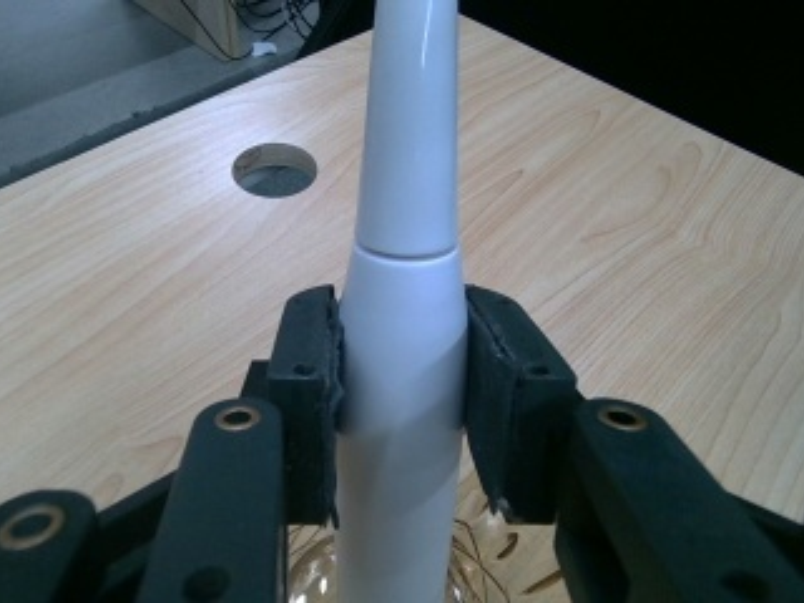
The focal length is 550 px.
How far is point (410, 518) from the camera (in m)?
0.101
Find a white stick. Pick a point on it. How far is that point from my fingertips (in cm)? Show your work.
Where the fingertips would meet: pixel (388, 337), depth ~ 11.4 cm
White stick: pixel (403, 297), depth ~ 8.8 cm
Ahead = object depth - fingertip depth = 8.8 - 11.4 = -2.6 cm
Right of the fingertips ~ 0.0 cm
Down from the fingertips ~ -0.8 cm
Straight-line distance = sqrt(ahead**2 + right**2 + down**2) = sqrt((-2.6)**2 + 0.0**2 + (-0.8)**2) = 2.7 cm
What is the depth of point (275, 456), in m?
0.064
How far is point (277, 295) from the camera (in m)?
0.262
